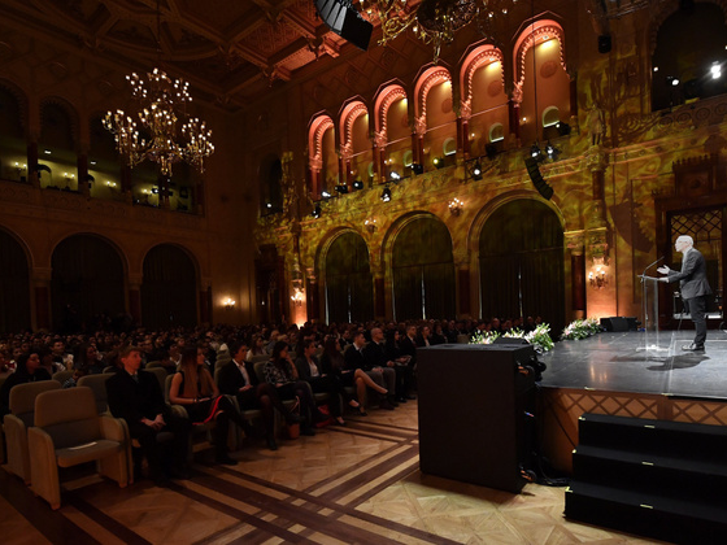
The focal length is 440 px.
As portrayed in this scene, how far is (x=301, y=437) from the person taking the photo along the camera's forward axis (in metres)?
5.03

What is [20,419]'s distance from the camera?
3938 millimetres

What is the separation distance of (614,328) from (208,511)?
9.79m

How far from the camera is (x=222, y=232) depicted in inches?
790

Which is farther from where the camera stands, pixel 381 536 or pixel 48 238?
pixel 48 238

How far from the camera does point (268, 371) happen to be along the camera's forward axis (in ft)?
17.5

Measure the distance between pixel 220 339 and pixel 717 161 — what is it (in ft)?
40.1

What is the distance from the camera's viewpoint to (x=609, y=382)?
3.65 metres

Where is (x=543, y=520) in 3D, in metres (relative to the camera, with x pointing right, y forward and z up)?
(1.19, 2.86, -1.64)

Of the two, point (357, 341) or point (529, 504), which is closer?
point (529, 504)

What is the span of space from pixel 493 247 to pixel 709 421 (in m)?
11.0

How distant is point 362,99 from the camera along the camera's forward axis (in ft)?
54.3

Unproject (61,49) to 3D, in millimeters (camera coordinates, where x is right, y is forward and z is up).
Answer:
(-10570, 15538, 7813)

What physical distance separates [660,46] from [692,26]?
0.73m

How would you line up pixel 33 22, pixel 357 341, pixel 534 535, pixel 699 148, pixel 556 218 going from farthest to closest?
1. pixel 33 22
2. pixel 556 218
3. pixel 699 148
4. pixel 357 341
5. pixel 534 535

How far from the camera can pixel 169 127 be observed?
32.2 ft

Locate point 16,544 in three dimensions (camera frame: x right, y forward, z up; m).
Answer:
(-2.26, 2.90, -1.78)

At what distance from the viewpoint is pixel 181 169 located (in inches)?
789

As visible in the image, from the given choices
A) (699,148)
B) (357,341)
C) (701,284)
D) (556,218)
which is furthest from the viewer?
(556,218)

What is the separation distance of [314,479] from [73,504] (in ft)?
6.21

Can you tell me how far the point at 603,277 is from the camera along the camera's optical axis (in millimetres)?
11247

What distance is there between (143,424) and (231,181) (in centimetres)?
1803

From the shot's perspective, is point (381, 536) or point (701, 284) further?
point (701, 284)
